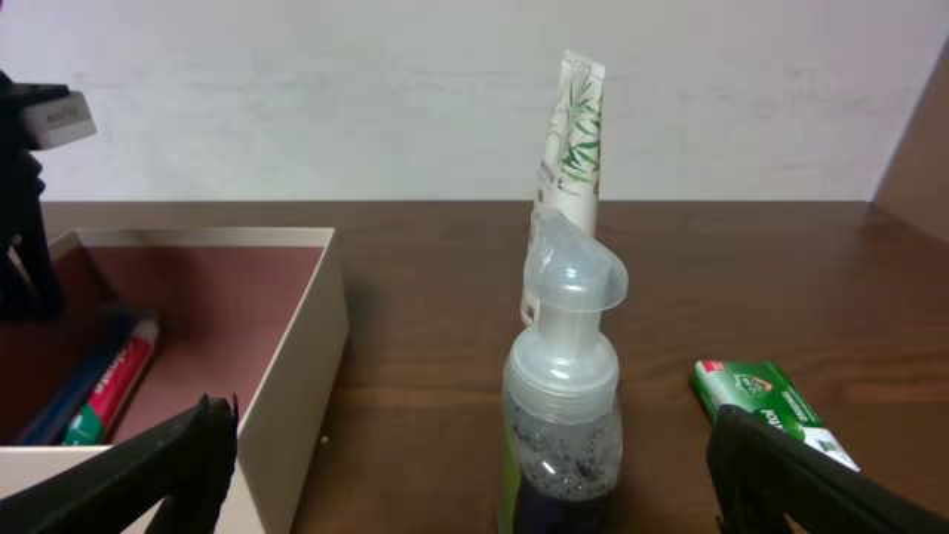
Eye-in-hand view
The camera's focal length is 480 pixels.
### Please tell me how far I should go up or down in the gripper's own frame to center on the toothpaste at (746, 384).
123mm down

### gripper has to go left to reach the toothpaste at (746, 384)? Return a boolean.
False

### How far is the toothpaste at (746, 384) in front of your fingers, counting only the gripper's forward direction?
172mm

